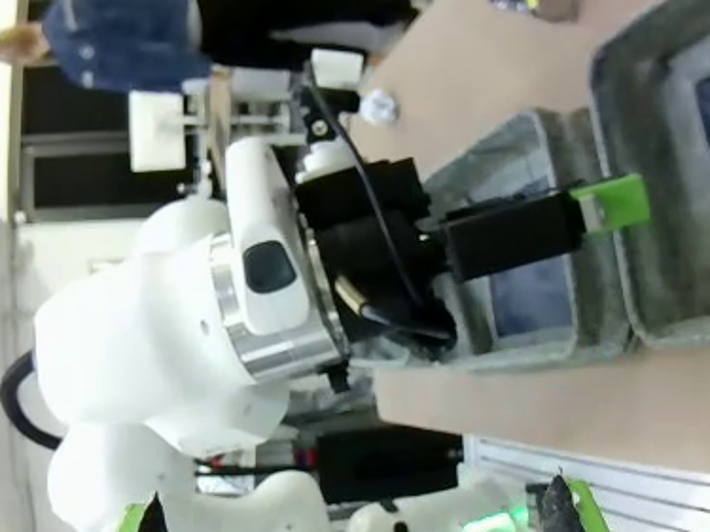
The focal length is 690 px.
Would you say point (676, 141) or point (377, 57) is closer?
point (676, 141)

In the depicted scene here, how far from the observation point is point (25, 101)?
607.8cm

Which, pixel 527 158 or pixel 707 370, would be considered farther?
pixel 527 158

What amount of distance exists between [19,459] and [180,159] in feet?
9.390

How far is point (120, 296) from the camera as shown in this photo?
1.173 ft

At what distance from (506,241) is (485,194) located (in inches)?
19.23

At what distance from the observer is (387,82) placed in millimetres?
1134

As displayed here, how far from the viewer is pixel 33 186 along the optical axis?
19.911 ft

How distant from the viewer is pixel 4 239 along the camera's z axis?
229.27 inches

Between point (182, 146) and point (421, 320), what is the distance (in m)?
5.296

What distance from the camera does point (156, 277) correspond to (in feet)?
1.181

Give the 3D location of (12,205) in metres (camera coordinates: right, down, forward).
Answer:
(-3.116, -0.602, 5.839)

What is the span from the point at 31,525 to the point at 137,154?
3.285m

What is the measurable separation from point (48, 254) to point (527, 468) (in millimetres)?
5950

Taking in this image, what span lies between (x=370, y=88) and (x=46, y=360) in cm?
94.3

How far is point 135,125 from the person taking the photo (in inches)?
205.15

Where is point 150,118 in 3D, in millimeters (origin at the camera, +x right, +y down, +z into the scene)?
(-1577, -1171, 5205)

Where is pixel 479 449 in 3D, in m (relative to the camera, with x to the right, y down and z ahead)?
(0.214, 0.308, 1.142)

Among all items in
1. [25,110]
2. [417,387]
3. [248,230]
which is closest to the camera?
[248,230]

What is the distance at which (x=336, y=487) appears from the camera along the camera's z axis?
2100 mm

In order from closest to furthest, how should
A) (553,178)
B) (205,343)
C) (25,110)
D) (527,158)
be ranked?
(205,343) → (553,178) → (527,158) → (25,110)

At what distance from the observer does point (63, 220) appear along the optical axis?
6126mm

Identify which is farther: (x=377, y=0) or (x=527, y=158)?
(x=377, y=0)
